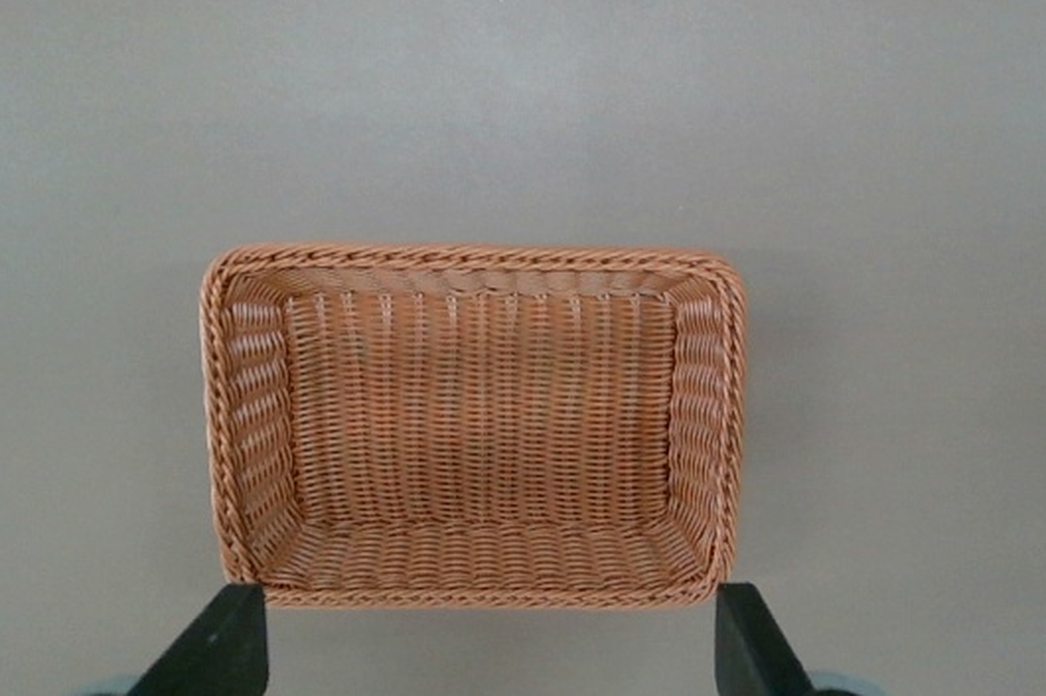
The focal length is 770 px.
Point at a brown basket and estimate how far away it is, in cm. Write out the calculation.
Location: (452, 426)
Edge pixels: (210, 425), (741, 425)
Apparent size = 741 − 210 = 531 px
Real size ≈ 34.5 cm
Depth = focal length × real size ÷ apparent size = 770 × 34.5 ÷ 531 = 50.0 cm
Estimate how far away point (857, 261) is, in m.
0.54
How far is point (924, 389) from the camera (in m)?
0.56
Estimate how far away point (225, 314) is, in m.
0.48
